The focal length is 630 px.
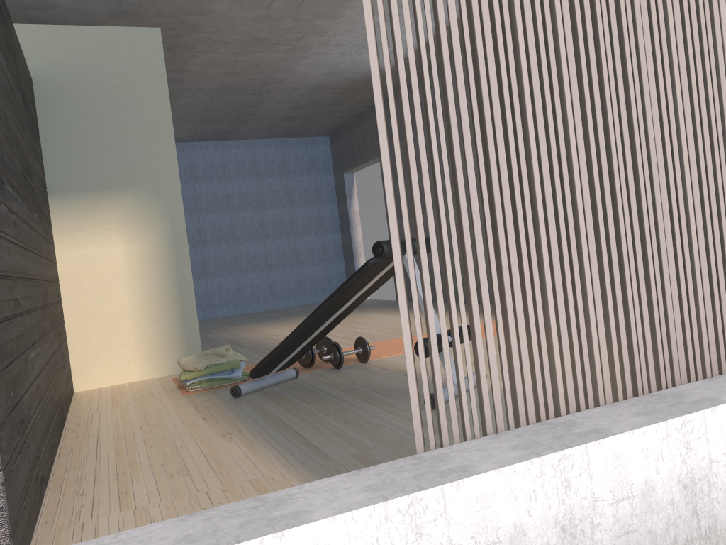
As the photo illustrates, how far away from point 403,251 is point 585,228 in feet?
4.59

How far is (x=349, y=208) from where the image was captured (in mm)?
10272

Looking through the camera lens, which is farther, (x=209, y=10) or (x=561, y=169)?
(x=209, y=10)

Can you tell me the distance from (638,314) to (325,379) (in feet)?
7.67

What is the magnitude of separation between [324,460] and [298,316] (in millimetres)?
6076

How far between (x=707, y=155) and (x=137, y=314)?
3.81 metres

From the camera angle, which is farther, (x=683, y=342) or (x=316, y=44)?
(x=316, y=44)

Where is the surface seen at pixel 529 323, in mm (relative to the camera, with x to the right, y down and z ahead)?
(391, 121, 1474)

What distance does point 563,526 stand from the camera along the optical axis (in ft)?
4.07

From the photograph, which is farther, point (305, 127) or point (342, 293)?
point (305, 127)

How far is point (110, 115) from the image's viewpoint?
14.5 feet

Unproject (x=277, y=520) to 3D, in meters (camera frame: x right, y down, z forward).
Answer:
(-0.15, 0.42, 1.07)

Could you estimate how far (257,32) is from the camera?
5.57 m

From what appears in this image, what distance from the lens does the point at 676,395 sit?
60.2 inches

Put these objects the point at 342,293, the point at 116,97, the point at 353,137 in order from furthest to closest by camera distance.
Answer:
the point at 353,137, the point at 116,97, the point at 342,293

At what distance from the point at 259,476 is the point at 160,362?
105 inches

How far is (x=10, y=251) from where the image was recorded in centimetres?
212

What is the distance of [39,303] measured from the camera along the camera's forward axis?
2.83m

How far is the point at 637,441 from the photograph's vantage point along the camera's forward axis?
132 cm

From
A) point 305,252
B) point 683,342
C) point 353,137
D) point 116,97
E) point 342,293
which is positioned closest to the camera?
point 683,342

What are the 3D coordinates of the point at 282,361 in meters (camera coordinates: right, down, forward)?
(-0.45, 0.50, 3.51)

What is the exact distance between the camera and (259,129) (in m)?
9.48

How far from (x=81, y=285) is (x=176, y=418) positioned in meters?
1.70
